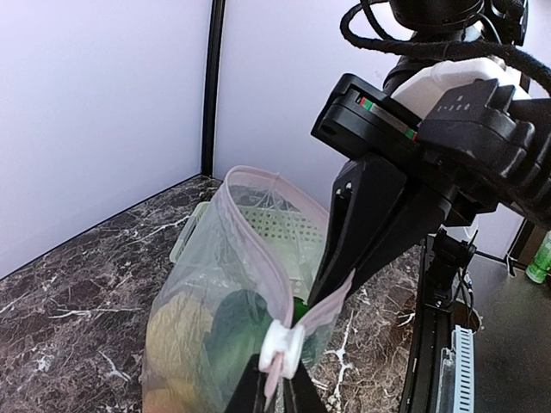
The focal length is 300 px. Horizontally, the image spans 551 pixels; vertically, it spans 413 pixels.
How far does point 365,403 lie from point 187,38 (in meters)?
0.937

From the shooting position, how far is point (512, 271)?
0.612 m

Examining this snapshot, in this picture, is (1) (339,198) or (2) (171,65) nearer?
(1) (339,198)

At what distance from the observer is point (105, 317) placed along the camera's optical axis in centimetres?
40.6

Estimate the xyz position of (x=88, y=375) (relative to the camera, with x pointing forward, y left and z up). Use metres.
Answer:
(0.310, 0.249, -0.232)

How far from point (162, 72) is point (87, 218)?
42.6 cm

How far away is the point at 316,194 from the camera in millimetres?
878

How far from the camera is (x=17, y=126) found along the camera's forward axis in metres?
0.405

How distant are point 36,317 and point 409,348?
2.060ft

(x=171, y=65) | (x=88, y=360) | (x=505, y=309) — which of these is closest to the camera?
(x=88, y=360)

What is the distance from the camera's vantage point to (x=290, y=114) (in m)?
0.823

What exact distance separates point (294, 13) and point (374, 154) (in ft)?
2.549

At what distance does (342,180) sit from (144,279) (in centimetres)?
45.8

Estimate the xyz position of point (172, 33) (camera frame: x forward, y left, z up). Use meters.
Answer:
(0.681, 0.261, 0.477)

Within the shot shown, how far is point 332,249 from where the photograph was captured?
15.4cm

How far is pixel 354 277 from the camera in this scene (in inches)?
5.09

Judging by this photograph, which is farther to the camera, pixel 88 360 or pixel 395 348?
pixel 395 348

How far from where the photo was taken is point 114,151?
65.1 cm

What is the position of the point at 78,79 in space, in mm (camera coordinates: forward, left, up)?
(497, 402, 272)

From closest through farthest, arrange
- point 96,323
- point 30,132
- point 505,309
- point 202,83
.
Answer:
point 96,323, point 30,132, point 505,309, point 202,83

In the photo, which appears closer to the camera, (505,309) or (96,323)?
(96,323)

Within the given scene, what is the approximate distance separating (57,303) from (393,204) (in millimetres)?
534

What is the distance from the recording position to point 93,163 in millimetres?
603
